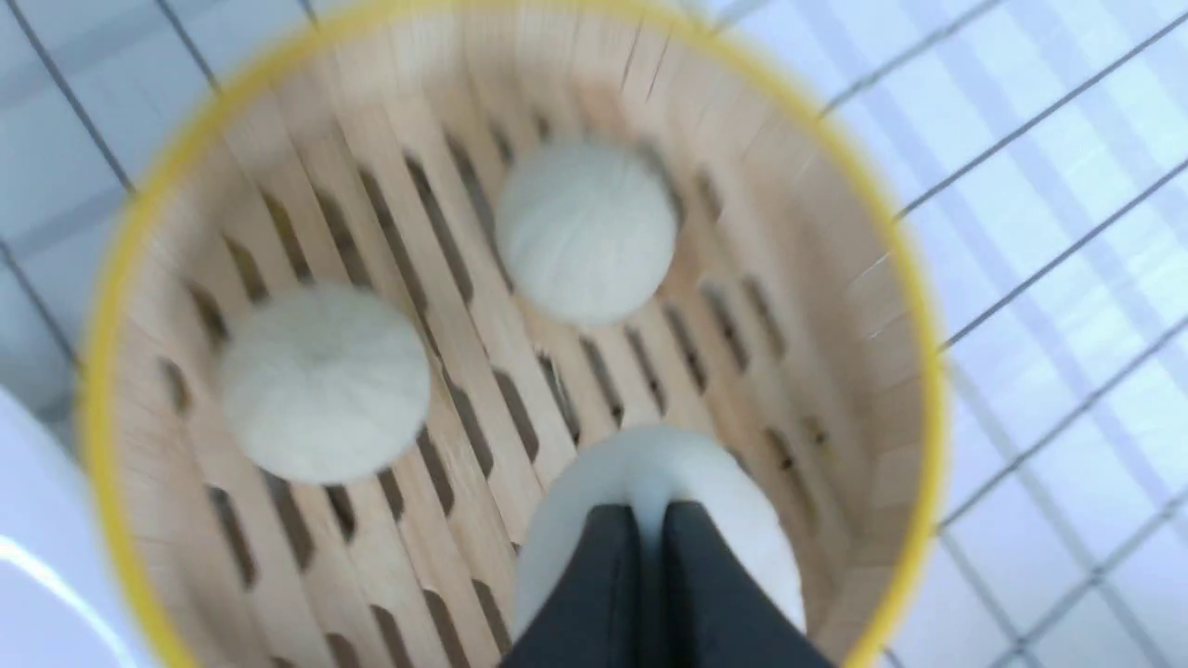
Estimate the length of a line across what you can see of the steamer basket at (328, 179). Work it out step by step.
True span ≈ 22.3 cm
Edges: (92, 336), (931, 330)
Span in the image = sqrt((931 - 92)^2 + (336 - 330)^2) = 839 px
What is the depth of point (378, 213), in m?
0.26
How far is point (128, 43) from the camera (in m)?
0.29
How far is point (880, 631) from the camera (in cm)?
22.0
